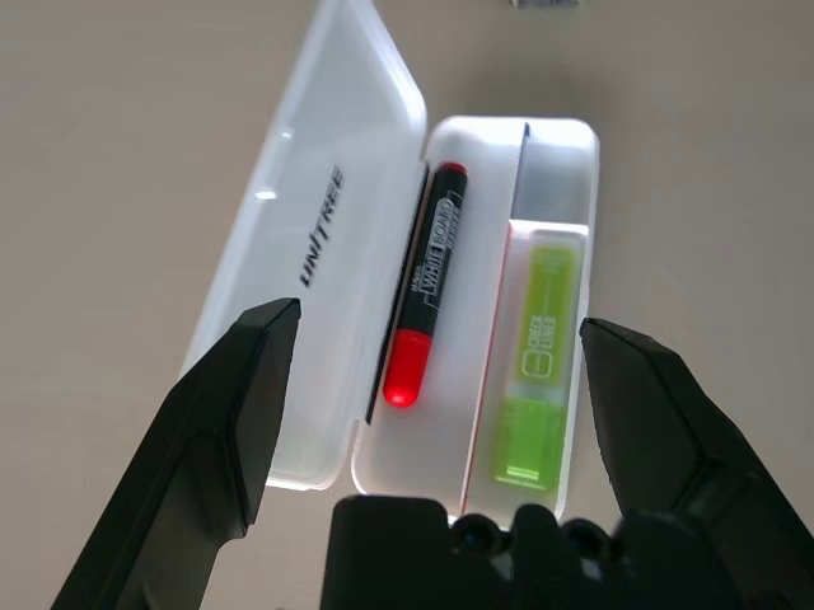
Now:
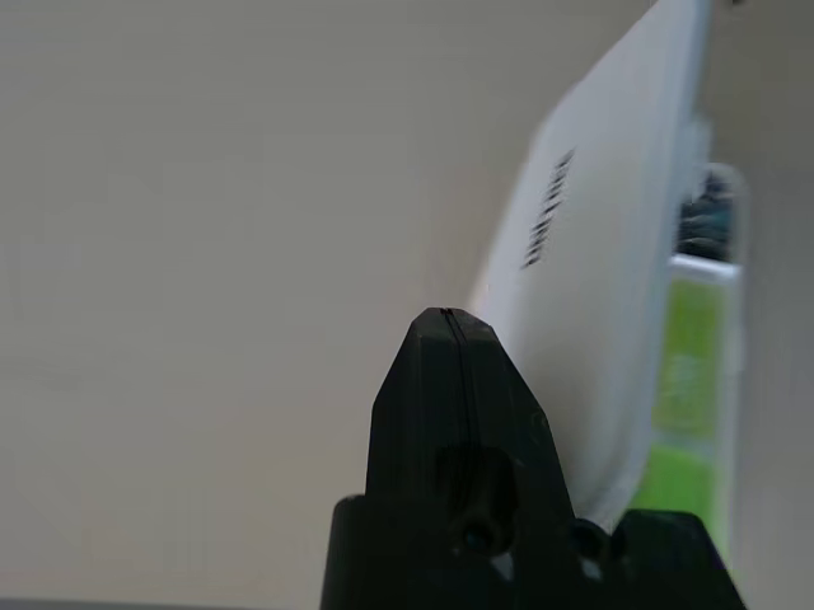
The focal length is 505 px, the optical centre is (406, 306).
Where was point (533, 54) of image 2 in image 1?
[413, 22]
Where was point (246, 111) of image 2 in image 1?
[154, 136]
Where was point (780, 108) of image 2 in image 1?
[639, 52]
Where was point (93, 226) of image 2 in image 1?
[45, 284]
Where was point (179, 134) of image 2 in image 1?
[99, 172]
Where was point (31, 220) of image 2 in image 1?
out of view
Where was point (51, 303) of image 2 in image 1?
[29, 364]
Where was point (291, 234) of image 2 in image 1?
[219, 263]
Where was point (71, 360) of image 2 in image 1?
[61, 413]
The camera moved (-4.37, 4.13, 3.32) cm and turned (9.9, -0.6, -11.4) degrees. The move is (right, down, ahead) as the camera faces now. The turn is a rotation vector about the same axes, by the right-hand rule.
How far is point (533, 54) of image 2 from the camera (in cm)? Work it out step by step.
Match in image 1: (413, 22)
Lens distortion: small
Without the rotation = (413, 22) rotated by (-9.9, 0.6, 11.4) degrees = (461, 134)
Disparity in y = 134 - 54 = 80 px
Pixels from centre = 134 - 306 = -172 px
Depth = (focal length · move down - pixels from centre · move ahead) / disparity = (505 · 4.13 - (-172) · 3.32) / 80 = (2085.65 - (-571.04)) / 80 = 2656.69 / 80 = 33.2 cm
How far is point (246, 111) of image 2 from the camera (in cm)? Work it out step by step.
Match in image 1: (154, 136)
Lens distortion: small
Without the rotation = (154, 136) rotated by (-9.9, 0.6, 11.4) degrees = (201, 186)
Disparity in y = 186 - 111 = 75 px
Pixels from centre = 186 - 306 = -120 px
Depth = (focal length · move down - pixels from centre · move ahead) / disparity = (505 · 4.13 - (-120) · 3.32) / 75 = (2085.65 - (-398.4)) / 75 = 2484.05 / 75 = 33.1 cm
